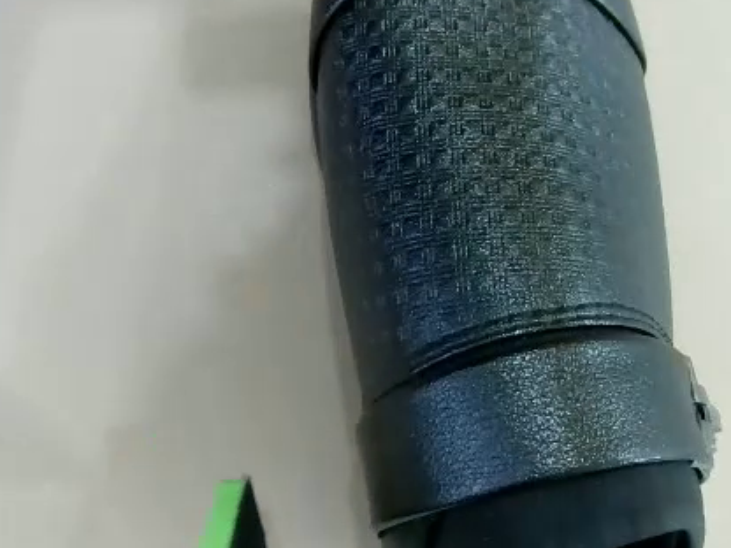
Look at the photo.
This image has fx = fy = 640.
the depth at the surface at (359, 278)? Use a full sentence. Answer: The camera is separated from the surface at (359, 278) by 12.7cm.
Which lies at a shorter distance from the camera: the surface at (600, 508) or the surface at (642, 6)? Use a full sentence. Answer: In the comparison between the surface at (600, 508) and the surface at (642, 6), the closer to the camera is the surface at (600, 508).
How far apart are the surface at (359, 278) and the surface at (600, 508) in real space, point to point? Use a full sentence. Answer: distance from the surface at (359, 278) to the surface at (600, 508) is roughly 6.4cm
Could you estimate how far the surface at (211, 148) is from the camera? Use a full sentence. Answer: The surface at (211, 148) is at a depth of 16.2cm.
